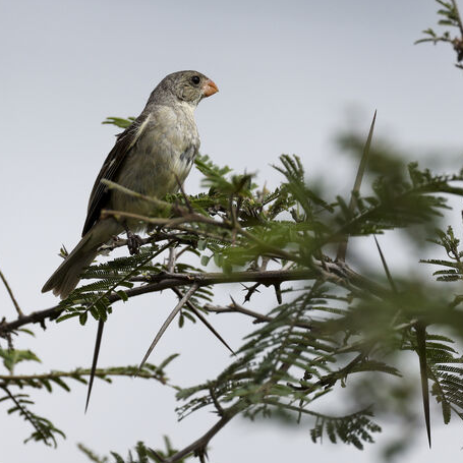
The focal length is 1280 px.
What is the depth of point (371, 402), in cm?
30.8
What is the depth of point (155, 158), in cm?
52.9
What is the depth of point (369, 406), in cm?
30.7
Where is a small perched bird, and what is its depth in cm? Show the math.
Position in the image: (139, 168)
Edge pixels: (56, 295), (203, 74)
Apparent span = sqrt((203 - 56)^2 + (295 - 74)^2) = 265 px
Actual span: about 11.0 cm
Distance from the camera = focal length * actual span / apparent span = 1280 * 11.0 / 265 = 53.1 cm
